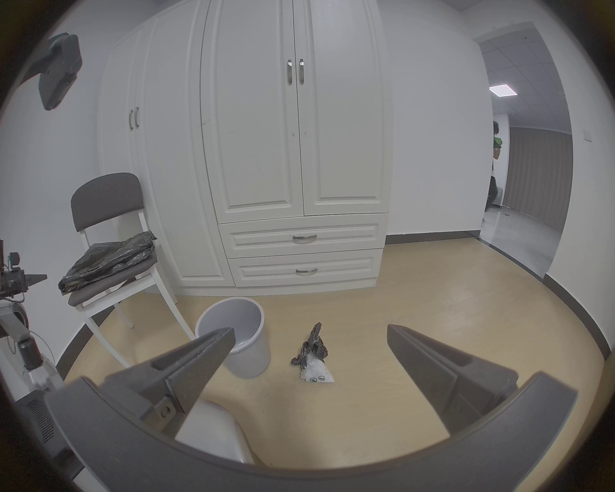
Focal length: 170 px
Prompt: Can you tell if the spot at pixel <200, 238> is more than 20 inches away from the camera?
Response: yes

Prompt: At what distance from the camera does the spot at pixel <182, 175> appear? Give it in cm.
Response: About 59.0 centimetres.

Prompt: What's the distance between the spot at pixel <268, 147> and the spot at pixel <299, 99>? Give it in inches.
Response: approx 8.9 inches

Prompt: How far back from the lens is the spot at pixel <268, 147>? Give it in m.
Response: I'd estimate 0.582 metres.

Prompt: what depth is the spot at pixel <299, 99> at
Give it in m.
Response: I'd estimate 0.503 metres.

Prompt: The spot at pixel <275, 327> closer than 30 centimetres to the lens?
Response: no

